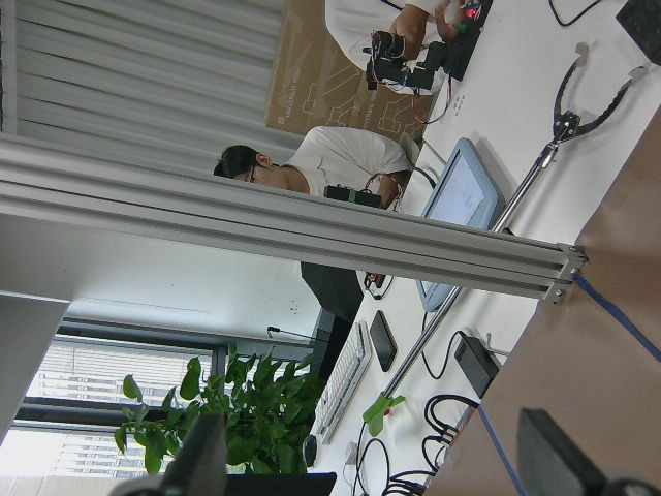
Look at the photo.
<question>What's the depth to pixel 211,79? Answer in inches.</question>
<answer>about 121.2 in</answer>
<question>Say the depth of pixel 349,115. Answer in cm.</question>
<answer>about 282.9 cm</answer>
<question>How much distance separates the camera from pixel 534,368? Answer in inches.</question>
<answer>about 22.8 in</answer>
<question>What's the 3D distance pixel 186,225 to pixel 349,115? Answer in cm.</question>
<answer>about 252.3 cm</answer>
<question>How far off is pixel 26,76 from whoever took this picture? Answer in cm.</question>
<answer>about 294.1 cm</answer>
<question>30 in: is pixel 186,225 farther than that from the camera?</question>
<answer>nope</answer>
